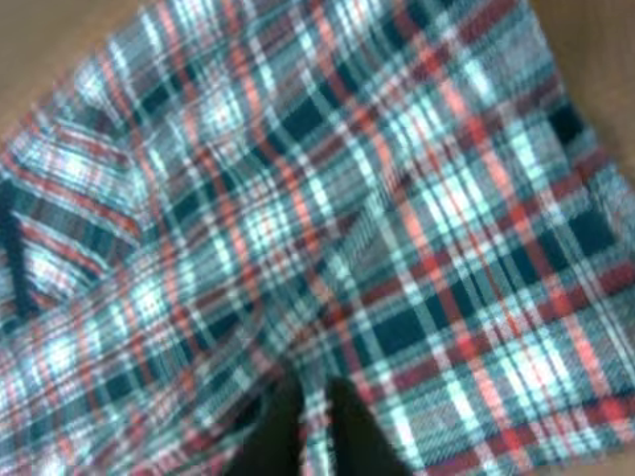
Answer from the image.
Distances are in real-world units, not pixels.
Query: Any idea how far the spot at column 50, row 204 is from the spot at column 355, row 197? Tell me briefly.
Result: They're about 22.2 cm apart.
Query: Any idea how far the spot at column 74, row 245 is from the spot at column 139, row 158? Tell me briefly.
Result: They're about 7.7 cm apart.
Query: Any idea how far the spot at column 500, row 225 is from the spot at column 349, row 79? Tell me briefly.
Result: They're about 9.4 cm apart.
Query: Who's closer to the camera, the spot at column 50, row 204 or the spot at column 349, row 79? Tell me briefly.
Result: That would be the spot at column 349, row 79.
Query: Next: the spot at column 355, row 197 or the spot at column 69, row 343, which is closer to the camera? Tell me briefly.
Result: The spot at column 355, row 197 is closest.
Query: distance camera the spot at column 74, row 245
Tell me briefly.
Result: The spot at column 74, row 245 sits about 28.1 cm away.
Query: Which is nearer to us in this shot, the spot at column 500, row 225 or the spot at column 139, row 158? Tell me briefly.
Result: Pretty sure it's the spot at column 500, row 225.
